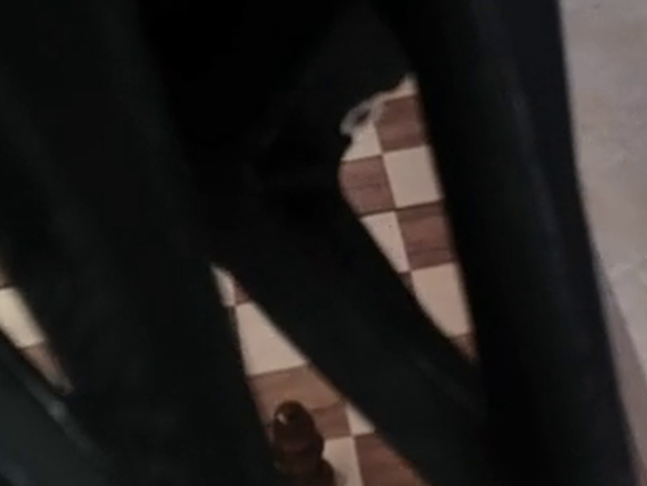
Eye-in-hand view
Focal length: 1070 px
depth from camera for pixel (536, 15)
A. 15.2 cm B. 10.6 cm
B. 10.6 cm
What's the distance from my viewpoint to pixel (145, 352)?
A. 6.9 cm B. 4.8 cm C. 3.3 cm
A. 6.9 cm
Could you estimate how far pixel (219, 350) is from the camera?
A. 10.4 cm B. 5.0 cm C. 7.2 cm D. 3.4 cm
C. 7.2 cm
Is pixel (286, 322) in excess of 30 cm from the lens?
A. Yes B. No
B. No
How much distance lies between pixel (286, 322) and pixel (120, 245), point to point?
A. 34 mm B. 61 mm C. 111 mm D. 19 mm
B. 61 mm
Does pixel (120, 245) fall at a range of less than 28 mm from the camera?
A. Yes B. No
B. No
